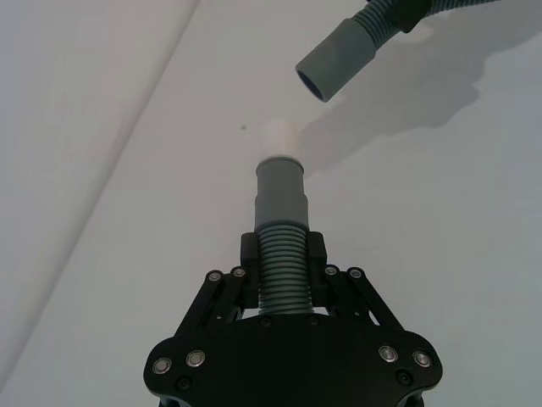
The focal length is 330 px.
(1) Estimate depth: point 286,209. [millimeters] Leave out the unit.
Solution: 146
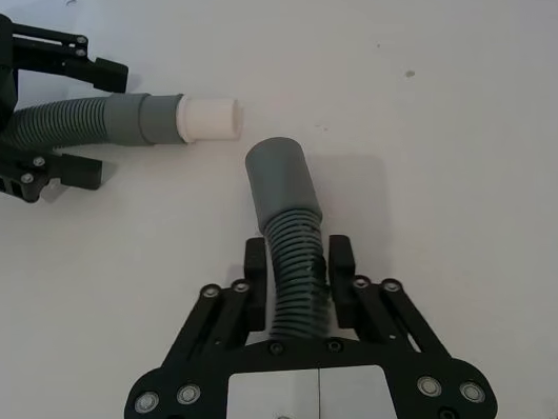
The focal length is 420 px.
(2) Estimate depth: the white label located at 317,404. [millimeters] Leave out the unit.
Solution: 100
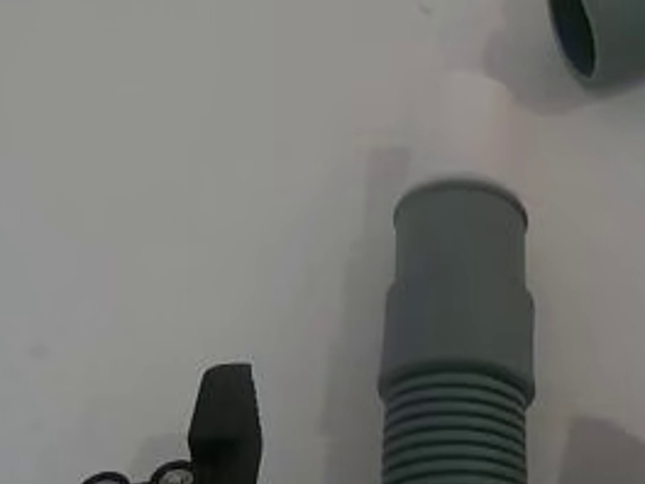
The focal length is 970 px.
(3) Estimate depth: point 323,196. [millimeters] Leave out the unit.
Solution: 176
